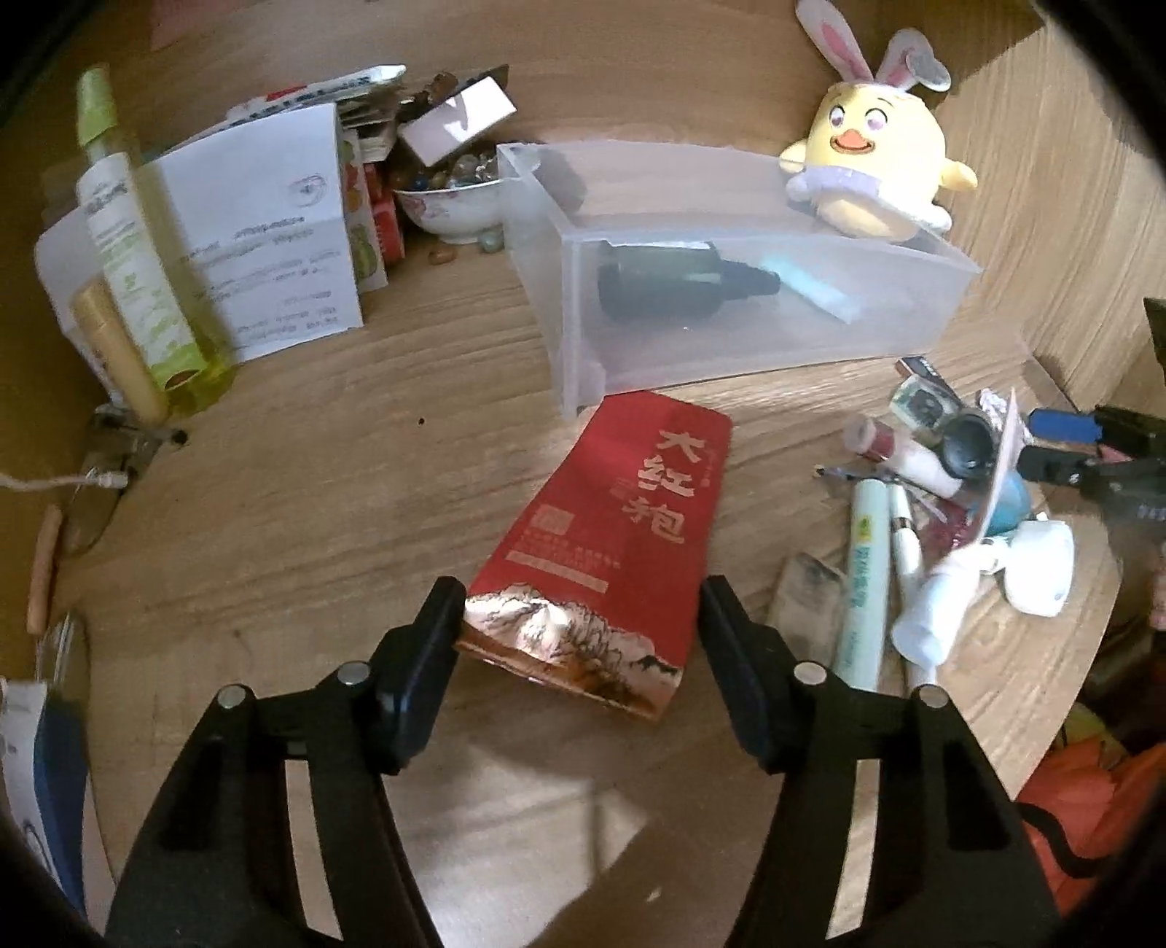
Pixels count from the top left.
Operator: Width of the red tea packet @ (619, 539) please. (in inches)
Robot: Width-wise, the red tea packet @ (619, 539) comes in at 2.2 inches.
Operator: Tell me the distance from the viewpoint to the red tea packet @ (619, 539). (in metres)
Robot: The red tea packet @ (619, 539) appears at a camera distance of 0.124 metres.
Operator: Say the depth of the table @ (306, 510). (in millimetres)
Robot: The z-distance from the camera to the table @ (306, 510) is 150 millimetres.
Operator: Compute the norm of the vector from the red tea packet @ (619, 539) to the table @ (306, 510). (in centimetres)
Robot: The Euclidean distance from the red tea packet @ (619, 539) to the table @ (306, 510) measures 12.1 centimetres.
